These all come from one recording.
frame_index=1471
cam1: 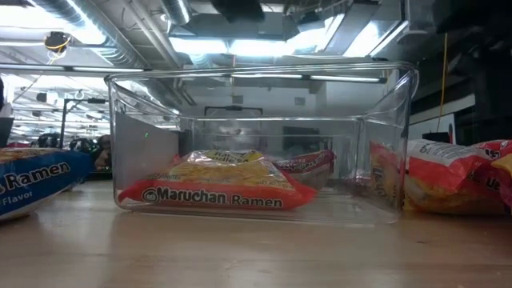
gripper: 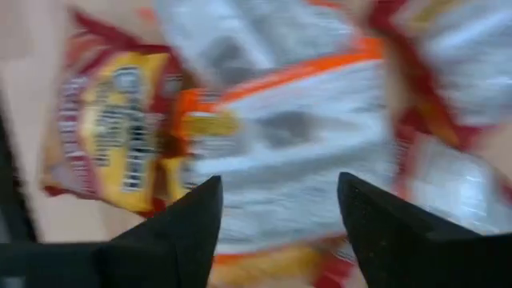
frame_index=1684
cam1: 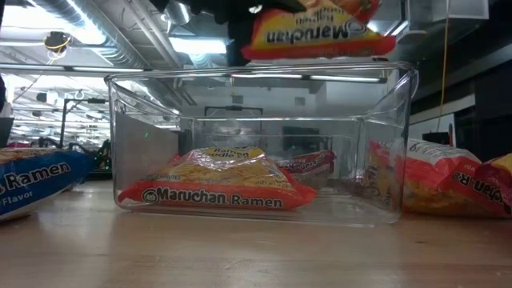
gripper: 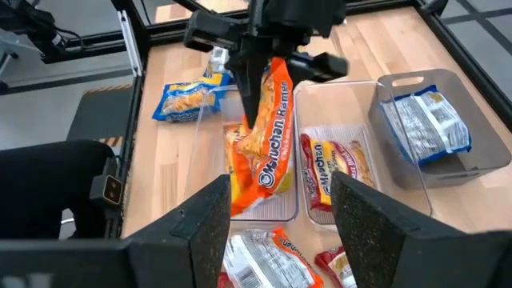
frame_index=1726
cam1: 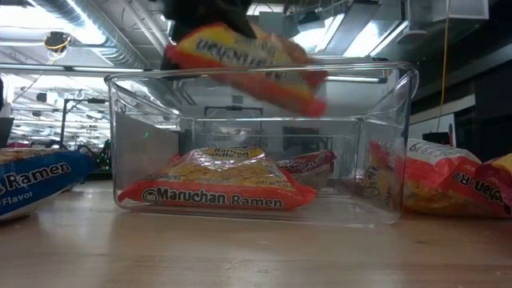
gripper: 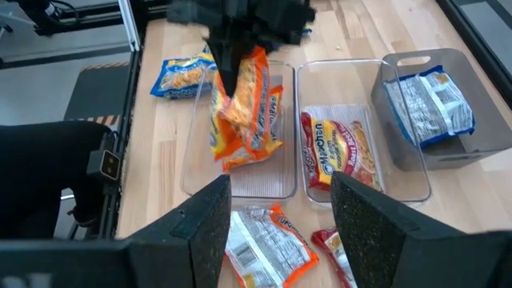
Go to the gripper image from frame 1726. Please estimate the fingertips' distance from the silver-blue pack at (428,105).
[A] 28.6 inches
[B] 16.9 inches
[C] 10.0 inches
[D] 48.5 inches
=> B
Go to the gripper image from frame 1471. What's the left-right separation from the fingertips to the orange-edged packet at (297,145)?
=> right: 0.5 inches
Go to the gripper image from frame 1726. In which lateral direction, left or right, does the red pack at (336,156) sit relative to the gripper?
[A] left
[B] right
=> B
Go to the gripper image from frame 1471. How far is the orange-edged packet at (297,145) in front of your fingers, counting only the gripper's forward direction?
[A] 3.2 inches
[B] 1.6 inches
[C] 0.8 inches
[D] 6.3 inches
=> B
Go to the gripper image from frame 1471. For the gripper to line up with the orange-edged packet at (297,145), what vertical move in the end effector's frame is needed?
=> up: 0.1 inches
